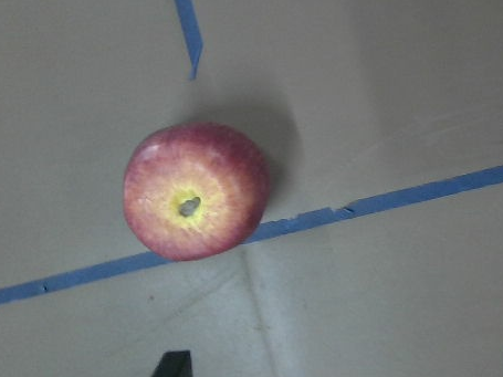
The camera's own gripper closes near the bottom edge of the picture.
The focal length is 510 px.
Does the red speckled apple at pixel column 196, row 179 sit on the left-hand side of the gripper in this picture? yes
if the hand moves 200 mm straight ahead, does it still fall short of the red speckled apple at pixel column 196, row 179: no
